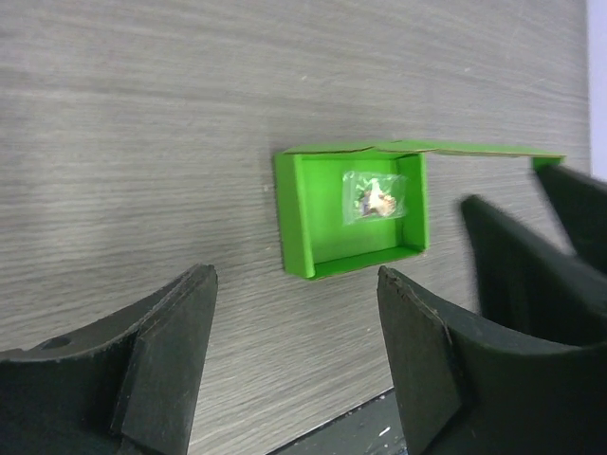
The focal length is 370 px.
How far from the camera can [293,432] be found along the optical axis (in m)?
0.255

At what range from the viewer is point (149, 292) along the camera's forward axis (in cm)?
19.9

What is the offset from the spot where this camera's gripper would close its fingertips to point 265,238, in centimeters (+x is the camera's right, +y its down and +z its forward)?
(-2.2, -1.3, 9.2)

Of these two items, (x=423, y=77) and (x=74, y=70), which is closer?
(x=74, y=70)

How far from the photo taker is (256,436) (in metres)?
0.238

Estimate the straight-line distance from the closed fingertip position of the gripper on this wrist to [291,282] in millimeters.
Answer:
106

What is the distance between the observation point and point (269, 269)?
0.243 metres

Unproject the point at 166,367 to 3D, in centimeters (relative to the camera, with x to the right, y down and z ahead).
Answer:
(-3.6, 3.6, 9.7)

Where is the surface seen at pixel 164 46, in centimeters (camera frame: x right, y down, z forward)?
(-7.7, -10.0, 20.2)

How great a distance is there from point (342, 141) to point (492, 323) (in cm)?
21.4

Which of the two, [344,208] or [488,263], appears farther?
[344,208]

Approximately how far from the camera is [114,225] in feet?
0.618

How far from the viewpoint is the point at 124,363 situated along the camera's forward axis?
0.245ft

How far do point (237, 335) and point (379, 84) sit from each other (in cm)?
22.4

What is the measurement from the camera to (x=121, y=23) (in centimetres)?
19.0

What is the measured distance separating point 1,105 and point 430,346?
0.197m

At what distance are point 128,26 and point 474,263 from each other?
21.7 centimetres

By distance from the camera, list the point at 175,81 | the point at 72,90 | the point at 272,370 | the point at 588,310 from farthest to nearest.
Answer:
1. the point at 272,370
2. the point at 175,81
3. the point at 72,90
4. the point at 588,310

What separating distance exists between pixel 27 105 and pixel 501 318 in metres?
0.243

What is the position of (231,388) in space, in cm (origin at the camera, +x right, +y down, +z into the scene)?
(-4.5, 9.7, 22.8)

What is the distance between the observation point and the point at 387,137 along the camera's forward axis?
31.0 cm

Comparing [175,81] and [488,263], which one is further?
[175,81]

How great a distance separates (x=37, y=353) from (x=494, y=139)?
1.496 feet

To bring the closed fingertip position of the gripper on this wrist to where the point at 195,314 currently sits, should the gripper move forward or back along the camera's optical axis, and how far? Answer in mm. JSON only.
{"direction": "back", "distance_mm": 25}

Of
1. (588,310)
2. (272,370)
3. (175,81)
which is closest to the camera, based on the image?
(588,310)

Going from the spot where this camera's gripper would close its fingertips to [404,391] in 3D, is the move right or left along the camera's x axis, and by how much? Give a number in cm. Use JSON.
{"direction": "right", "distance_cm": 3.4}

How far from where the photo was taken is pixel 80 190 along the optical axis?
179 millimetres
